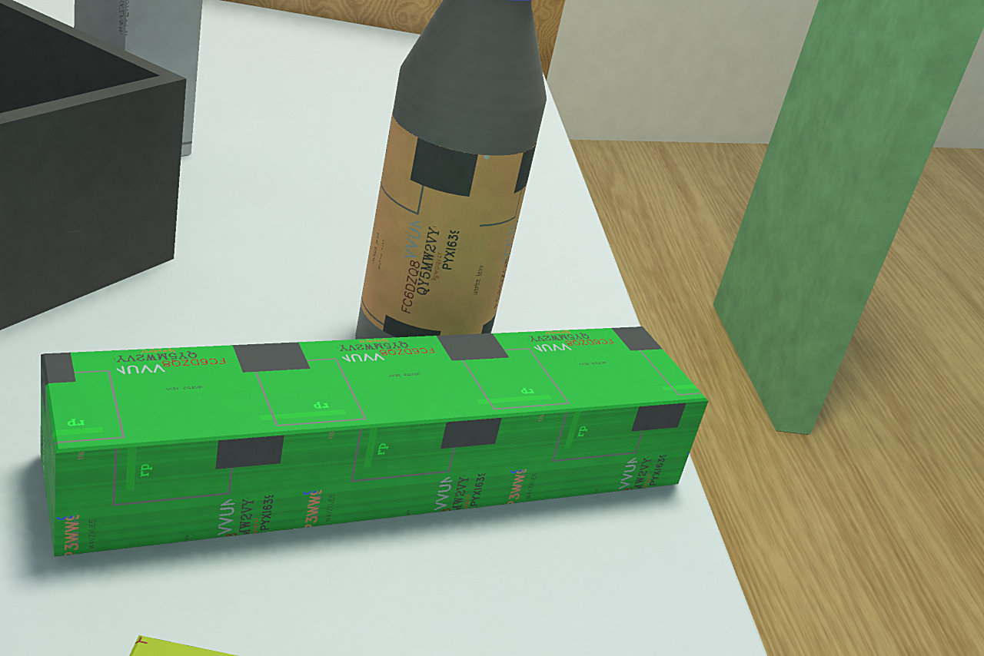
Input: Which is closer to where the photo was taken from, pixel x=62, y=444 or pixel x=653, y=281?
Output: pixel x=62, y=444
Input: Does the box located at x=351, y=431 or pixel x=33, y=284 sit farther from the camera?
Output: pixel x=33, y=284
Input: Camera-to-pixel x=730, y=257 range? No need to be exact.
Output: 99 inches
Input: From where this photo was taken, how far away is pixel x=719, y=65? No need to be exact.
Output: 134 inches
